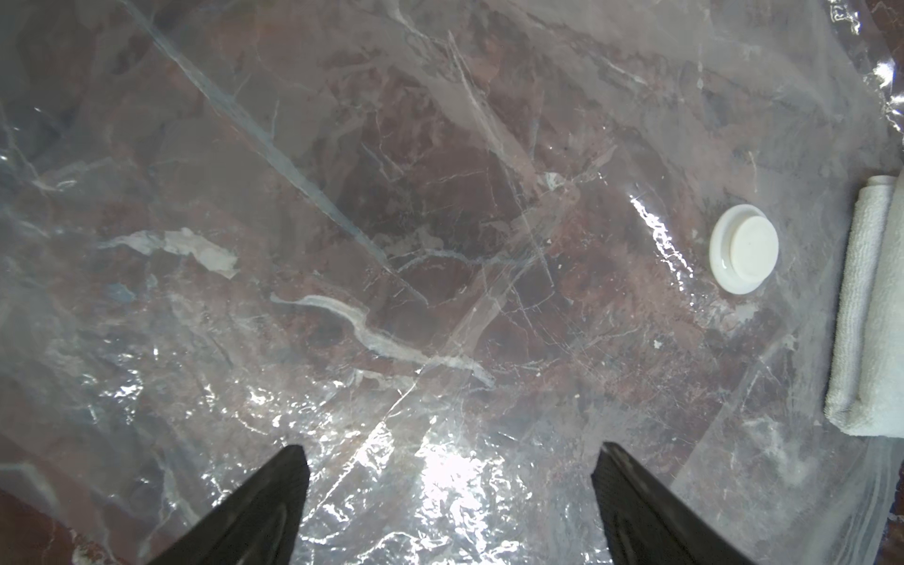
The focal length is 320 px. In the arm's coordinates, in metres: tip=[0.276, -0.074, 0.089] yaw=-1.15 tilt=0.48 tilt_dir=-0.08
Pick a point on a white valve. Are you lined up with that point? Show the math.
White valve: pixel (743, 248)
Spot straight below the gripper: (414, 371)
Error right in the image ≈ 0.205 m
Error up in the image ≈ 0.063 m
Image right, in the arm's axes = (cos(yaw), sin(yaw)) = (cos(-1.15), sin(-1.15)) = (0.408, -0.913)
Image up, in the arm's axes = (-sin(yaw), cos(yaw)) = (0.913, 0.408)
Move = error right · image right + error up · image up = 0.205 · (0.408, -0.913) + 0.063 · (0.913, 0.408) = (0.141, -0.161) m
Target = tip + move = (0.276, -0.074) + (0.141, -0.161) = (0.417, -0.235) m
Distance to move = √(0.141² + (-0.161)²) = 0.214 m
Lined up (within 0.02 m)? 0.214 ≥ 0.02, so no
